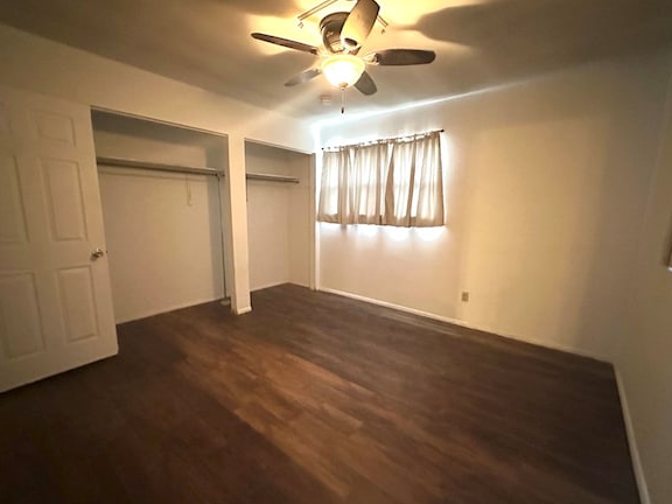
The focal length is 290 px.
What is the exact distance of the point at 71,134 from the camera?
228 cm

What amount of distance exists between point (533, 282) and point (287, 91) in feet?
10.3

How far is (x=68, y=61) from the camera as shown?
7.54 feet

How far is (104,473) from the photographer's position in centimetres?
146

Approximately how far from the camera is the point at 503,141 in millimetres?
2913

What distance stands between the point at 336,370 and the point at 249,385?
696mm

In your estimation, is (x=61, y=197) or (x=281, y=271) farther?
(x=281, y=271)

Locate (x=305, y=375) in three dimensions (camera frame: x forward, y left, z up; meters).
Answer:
(2.32, 0.25, -1.00)

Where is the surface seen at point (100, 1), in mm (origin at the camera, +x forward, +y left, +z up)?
(1815, 1414, 1503)

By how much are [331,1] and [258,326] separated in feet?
9.49

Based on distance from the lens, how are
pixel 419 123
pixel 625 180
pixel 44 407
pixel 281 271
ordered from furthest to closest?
pixel 281 271
pixel 419 123
pixel 625 180
pixel 44 407

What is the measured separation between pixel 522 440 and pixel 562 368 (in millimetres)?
1126

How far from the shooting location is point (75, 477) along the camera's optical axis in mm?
1437

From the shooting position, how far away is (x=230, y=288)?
3784 mm

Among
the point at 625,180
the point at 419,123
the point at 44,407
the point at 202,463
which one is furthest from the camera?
the point at 419,123

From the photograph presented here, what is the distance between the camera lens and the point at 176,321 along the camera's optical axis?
339 cm

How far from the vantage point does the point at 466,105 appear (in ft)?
10.2

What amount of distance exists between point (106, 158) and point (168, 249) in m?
1.18

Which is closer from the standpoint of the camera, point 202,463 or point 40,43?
point 202,463

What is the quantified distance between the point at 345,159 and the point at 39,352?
362 centimetres

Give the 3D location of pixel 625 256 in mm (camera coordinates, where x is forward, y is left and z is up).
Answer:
(2389, -2415, -38)

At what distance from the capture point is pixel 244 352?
266 cm

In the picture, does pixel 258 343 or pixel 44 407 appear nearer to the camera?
pixel 44 407
